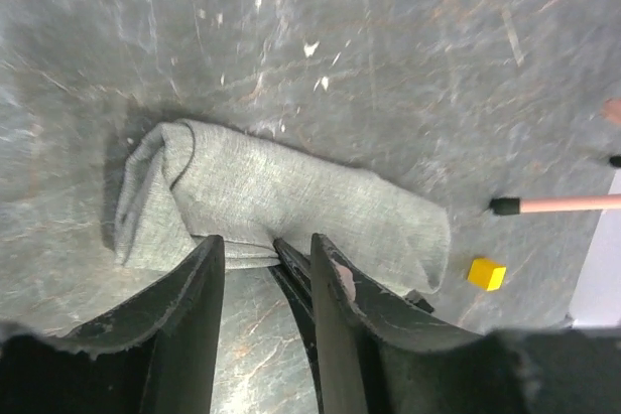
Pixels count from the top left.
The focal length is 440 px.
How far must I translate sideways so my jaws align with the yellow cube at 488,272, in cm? I'd say 23.5 centimetres right.
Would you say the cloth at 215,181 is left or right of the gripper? Left!
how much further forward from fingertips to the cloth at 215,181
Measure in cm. Around 8.0 centimetres to go.
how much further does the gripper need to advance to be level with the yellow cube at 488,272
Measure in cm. Something like 14.2 centimetres.
